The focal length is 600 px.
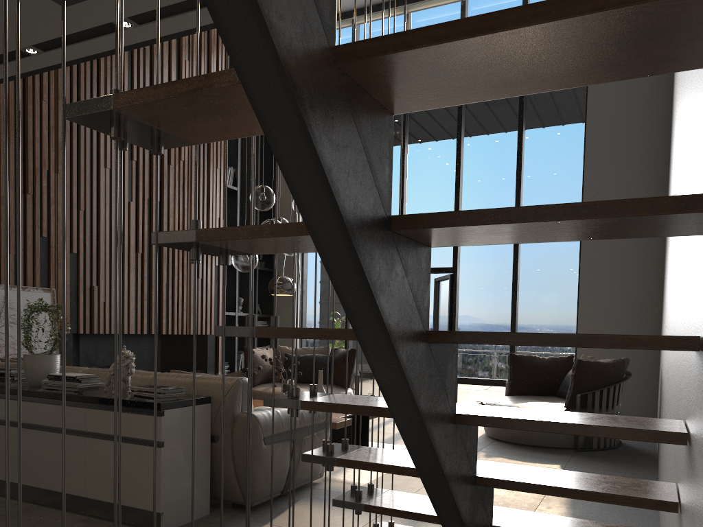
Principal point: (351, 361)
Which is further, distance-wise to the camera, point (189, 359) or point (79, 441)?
point (189, 359)

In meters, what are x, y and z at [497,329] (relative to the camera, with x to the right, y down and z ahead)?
(2.06, -0.46, 8.49)

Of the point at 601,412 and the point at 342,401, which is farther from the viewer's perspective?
the point at 601,412

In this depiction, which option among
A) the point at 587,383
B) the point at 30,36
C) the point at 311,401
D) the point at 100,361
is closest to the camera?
the point at 311,401

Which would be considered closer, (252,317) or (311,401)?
(252,317)

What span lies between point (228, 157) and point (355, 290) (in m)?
8.53

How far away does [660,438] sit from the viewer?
1.40m

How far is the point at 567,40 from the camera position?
854mm

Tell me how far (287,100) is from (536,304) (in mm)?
7847

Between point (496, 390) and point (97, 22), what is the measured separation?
6731 millimetres

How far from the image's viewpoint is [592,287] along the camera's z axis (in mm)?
7663

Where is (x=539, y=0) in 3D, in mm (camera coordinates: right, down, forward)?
(2535, -4858, 8084)

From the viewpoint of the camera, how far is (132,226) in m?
6.91

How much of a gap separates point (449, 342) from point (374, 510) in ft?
3.58

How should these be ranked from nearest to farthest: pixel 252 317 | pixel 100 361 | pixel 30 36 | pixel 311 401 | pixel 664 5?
pixel 664 5, pixel 252 317, pixel 311 401, pixel 30 36, pixel 100 361

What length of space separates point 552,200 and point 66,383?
6.71m

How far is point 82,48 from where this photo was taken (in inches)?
132

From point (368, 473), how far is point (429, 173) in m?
5.69

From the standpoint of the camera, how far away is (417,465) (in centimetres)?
156

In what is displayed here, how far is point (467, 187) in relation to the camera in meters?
8.61

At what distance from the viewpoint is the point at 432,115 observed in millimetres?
8804

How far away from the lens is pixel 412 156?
8.96 m

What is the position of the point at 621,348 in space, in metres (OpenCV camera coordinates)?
(0.55, -0.03, 1.22)
